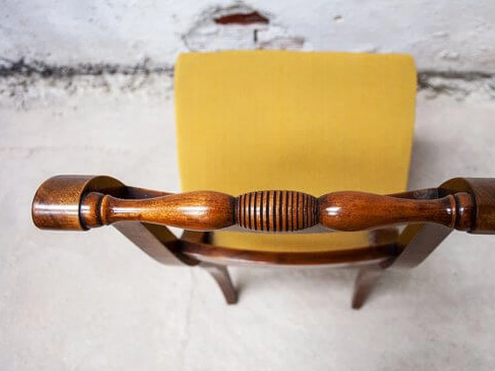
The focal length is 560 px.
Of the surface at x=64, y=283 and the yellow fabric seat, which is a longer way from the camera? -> When the surface at x=64, y=283 and the yellow fabric seat are compared by camera distance, the farther is the surface at x=64, y=283.
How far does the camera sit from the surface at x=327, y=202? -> The distance between the lens and the surface at x=327, y=202 is 64.8 cm.
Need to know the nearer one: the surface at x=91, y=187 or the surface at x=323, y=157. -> Measured from the camera, the closer of the surface at x=91, y=187 and the surface at x=323, y=157 is the surface at x=91, y=187.
